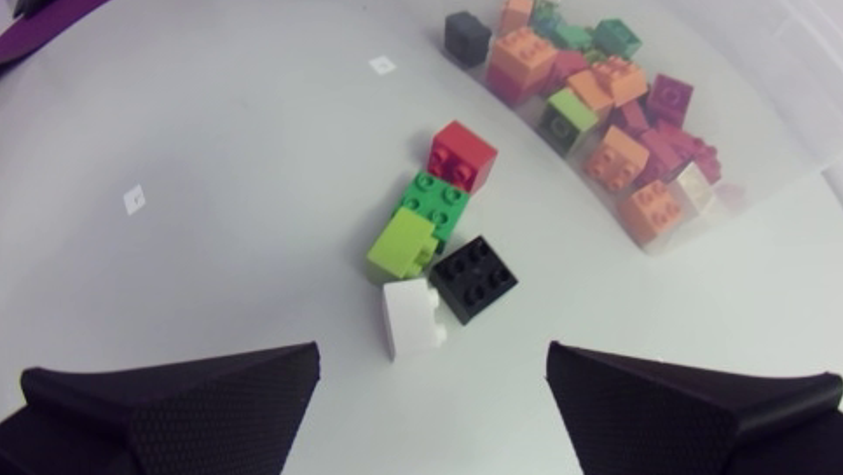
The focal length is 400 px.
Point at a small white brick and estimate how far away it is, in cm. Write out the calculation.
Pixel: (416, 334)
Endpoints: (406, 281), (420, 351)
Size in the image = √((420 - 406)² + (351 - 281)²) = 71 px
Actual size ≈ 3.1 cm
Distance from the camera = focal length · actual size / size in the image = 400 · 3.1 / 71 = 17.5 cm
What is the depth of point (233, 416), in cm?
6.1
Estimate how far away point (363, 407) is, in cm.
17.9
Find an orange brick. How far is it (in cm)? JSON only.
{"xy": [615, 165], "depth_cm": 21.5}
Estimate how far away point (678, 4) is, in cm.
41.8
